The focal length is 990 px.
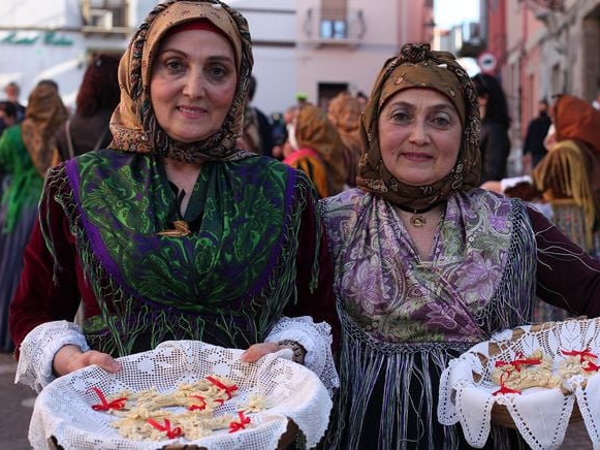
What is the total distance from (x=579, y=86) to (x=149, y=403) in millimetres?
18924

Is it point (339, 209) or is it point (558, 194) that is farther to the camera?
point (558, 194)

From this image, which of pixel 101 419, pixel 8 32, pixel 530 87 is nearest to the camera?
pixel 101 419

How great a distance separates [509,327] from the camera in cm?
271

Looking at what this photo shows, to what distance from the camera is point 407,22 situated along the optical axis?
136 ft

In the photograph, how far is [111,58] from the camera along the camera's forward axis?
5.75m

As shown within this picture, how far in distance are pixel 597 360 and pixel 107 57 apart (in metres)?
4.00

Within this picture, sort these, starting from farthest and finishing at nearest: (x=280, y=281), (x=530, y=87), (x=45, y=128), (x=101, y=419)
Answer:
(x=530, y=87) > (x=45, y=128) > (x=280, y=281) > (x=101, y=419)

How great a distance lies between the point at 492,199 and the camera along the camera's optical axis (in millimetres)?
2835

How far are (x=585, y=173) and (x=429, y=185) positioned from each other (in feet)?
11.8

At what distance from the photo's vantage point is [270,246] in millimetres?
2387

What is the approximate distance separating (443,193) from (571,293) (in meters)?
0.46

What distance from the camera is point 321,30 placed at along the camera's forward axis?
127ft

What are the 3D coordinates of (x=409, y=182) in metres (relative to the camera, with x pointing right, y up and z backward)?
(0.30, 0.12, -2.75)

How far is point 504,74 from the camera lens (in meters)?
32.7

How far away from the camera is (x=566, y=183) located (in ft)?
19.9

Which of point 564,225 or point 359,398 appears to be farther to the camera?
point 564,225

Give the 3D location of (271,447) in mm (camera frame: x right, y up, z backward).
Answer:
(-54, -414, -1851)

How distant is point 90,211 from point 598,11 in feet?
59.2

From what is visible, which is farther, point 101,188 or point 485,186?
point 485,186

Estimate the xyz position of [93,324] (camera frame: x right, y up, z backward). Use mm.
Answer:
(-505, -244, -2451)

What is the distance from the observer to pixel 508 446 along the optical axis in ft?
8.62

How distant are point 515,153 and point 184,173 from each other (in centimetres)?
2254
